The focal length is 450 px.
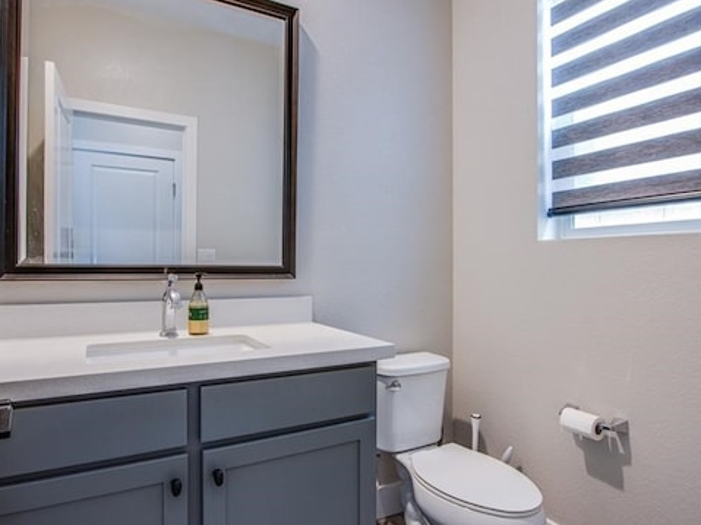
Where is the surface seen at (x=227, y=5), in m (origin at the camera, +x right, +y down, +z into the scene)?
(-0.44, -0.92, 1.60)

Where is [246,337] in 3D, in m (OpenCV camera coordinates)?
(-0.34, 0.24, 1.45)

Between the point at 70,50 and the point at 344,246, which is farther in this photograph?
the point at 344,246

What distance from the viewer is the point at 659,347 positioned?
55.7 inches

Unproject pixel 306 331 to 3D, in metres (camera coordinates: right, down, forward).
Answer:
(-0.15, 0.23, 1.53)

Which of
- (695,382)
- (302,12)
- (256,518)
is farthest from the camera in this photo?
(302,12)

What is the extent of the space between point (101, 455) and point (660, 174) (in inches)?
67.4

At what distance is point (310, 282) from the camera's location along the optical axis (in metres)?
1.78

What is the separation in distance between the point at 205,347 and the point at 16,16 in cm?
111

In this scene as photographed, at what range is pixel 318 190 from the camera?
180 centimetres

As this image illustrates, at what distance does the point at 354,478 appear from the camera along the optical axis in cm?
125

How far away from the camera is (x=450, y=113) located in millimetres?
2154

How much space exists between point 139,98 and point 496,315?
1.59 m

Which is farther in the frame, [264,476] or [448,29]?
[448,29]

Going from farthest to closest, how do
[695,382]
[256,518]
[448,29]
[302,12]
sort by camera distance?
1. [448,29]
2. [302,12]
3. [695,382]
4. [256,518]

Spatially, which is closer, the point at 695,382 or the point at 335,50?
the point at 695,382

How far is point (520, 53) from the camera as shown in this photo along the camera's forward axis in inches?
72.4

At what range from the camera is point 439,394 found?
1.80m

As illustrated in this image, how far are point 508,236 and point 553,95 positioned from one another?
0.56 meters

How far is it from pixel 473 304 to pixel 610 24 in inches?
45.7

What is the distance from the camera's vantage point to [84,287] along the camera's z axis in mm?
1383

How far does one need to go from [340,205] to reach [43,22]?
1.13 m

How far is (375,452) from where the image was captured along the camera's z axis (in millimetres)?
1278
